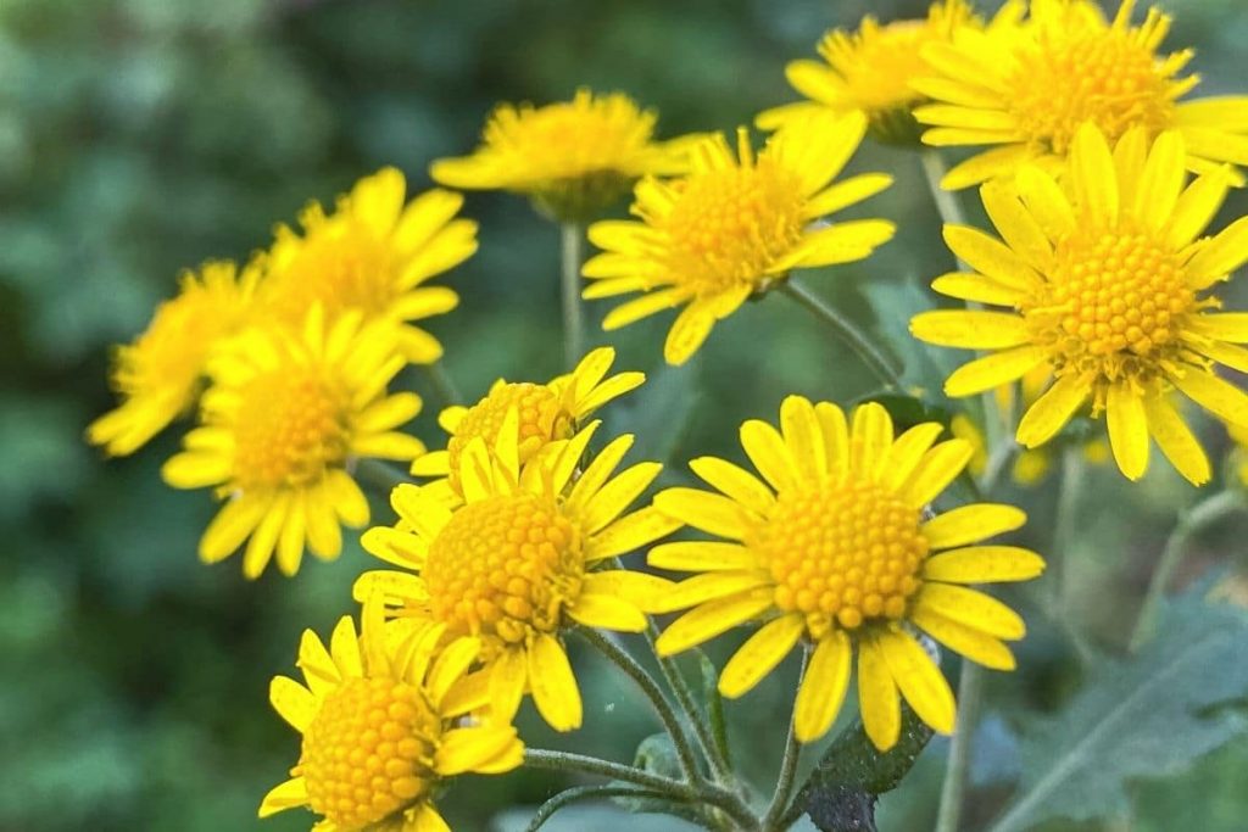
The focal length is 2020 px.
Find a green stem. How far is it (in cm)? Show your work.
Location: (652, 694)
Endpoints: (590, 627), (700, 777)
Size in pixels = √((700 − 590)² + (777 − 627)²) = 186 px
Actual size ≈ 1.3 cm
Distance from the camera = focal length × actual size ÷ size in pixels = 2020 × 1.3 ÷ 186 = 14.1 cm
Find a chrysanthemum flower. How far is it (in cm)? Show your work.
Location: (843, 564)
Endpoints: (661, 492), (1020, 635)
Size in pixels = √((1020 − 661)² + (635 − 492)²) = 386 px
Actual size ≈ 2.5 cm
Distance from the camera = focal length × actual size ÷ size in pixels = 2020 × 2.5 ÷ 386 = 13.1 cm
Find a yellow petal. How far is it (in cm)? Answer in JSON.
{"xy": [823, 687], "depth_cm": 12.9}
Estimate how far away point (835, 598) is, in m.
0.13
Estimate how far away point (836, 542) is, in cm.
13.2
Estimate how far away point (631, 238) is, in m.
0.16
